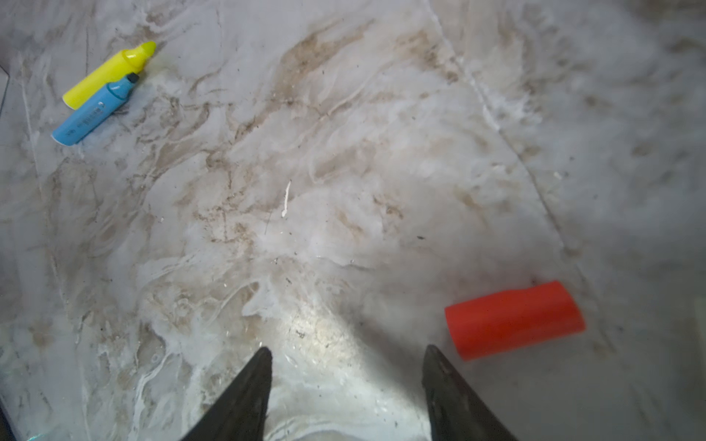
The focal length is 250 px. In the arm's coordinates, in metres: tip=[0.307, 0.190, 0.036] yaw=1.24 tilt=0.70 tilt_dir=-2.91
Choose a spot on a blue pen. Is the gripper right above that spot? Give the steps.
Blue pen: at (111, 95)
Spot straight below the gripper: (367, 342)
Offset right in the picture ≈ -0.208 m
Offset up in the picture ≈ 0.151 m
Picture right, in the arm's axes = (cos(yaw), sin(yaw)) = (cos(1.24), sin(1.24)) = (0.325, 0.946)
Picture up, in the arm's axes = (-sin(yaw), cos(yaw)) = (-0.946, 0.325)
Move = offset right · picture right + offset up · picture up = -0.208 · (0.325, 0.946) + 0.151 · (-0.946, 0.325) = (-0.210, -0.148) m
New position = tip + move = (0.307, 0.190) + (-0.210, -0.148) = (0.097, 0.042) m
Length of the move = √((-0.210)² + (-0.148)²) = 0.257 m
Lined up (within 0.02 m)? 0.257 ≥ 0.02, so no
